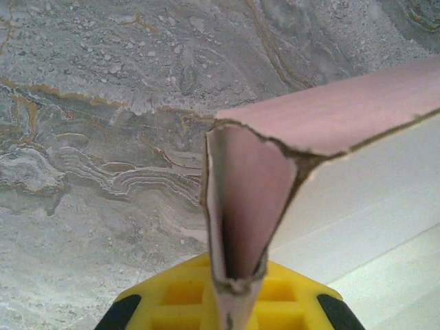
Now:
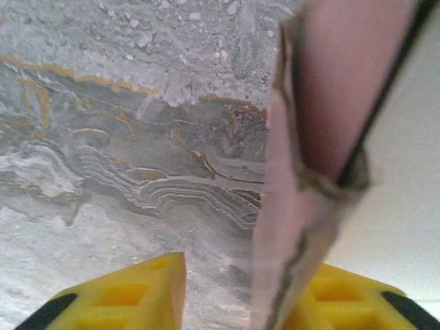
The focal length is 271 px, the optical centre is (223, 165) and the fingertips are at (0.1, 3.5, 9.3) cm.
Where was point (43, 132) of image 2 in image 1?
[30, 137]
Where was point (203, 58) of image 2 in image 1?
[158, 81]
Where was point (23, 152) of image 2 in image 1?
[10, 154]
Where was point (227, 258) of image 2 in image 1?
[186, 231]
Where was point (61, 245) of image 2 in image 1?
[42, 233]
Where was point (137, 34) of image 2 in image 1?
[110, 65]
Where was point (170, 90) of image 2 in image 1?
[135, 103]
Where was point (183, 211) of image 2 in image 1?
[149, 195]
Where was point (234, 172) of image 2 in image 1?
[186, 162]
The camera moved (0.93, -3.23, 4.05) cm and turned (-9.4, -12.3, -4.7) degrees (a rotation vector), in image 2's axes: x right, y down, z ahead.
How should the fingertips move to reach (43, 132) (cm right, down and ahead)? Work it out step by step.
In image 1: (30, 137)
Lens distortion: small
Without the rotation = (30, 137) rotated by (9.4, 12.3, 4.7) degrees = (107, 84)
Parallax in x = 107 - 43 = 64 px
Pixels from centre = 107 - 223 = -116 px
Depth = (focal length * move right - pixels from centre * move ahead) / parallax = (271 * 0.93 - (-116) * 4.05) / 64 = (252.03 - (-469.8)) / 64 = 721.83 / 64 = 11.3 cm
Right of the camera = (x - centre x) * depth / focal length = (43 - 223) * 11.3 / 271 = -7.5 cm
Down from the camera = (y - centre y) * depth / focal length = (132 - 165) * 11.3 / 271 = -1.4 cm
Offset = (right, down, depth) - fingertips = (-7.5, -1.4, 11.3) - (0.1, 3.5, 9.3) = (-7.6, -4.9, 2.0) cm
Between the fingers? no
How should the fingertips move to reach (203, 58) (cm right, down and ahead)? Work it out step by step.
In image 1: (158, 81)
Lens distortion: small
Without the rotation = (158, 81) rotated by (9.4, 12.3, 4.7) degrees = (224, 29)
Parallax in y = 29 - 58 = -29 px
Pixels from centre = 29 - 165 = -136 px
Depth = (focal length * move down - pixels from centre * move ahead) / parallax = (271 * (-3.23) - (-136) * 4.05) / (-29) = (-875.33 - (-550.8)) / (-29) = -324.53 / (-29) = 11.2 cm
Right of the camera = (x - centre x) * depth / focal length = (203 - 223) * 11.2 / 271 = -0.8 cm
Down from the camera = (y - centre y) * depth / focal length = (58 - 165) * 11.2 / 271 = -4.4 cm
Offset = (right, down, depth) - fingertips = (-0.8, -4.4, 11.2) - (0.1, 3.5, 9.3) = (-0.9, -7.9, 1.9) cm
Between the fingers? no
